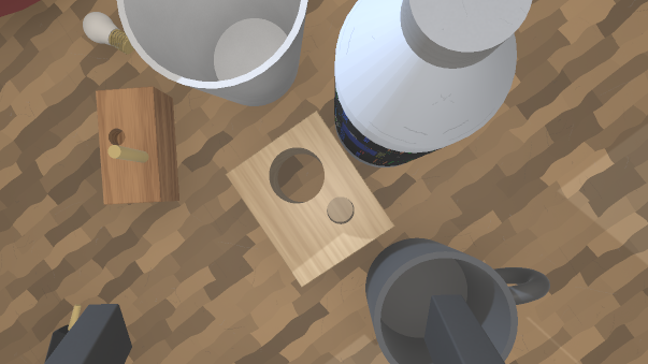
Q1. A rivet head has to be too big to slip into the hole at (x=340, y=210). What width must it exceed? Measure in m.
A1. 0.016m.

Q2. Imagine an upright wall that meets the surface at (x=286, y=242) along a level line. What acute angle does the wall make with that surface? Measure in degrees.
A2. 90°.

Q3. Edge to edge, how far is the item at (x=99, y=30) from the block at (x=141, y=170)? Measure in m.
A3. 0.029m.

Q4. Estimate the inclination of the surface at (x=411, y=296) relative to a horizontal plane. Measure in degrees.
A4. 0°.

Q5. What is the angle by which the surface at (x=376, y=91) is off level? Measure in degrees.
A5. 58°.

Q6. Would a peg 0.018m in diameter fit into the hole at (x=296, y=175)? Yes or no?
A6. Yes.

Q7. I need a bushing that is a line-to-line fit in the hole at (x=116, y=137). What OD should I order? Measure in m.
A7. 0.011m.

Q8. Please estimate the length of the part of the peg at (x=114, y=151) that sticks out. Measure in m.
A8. 0.032m.

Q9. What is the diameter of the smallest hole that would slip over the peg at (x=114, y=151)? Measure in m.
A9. 0.007m.

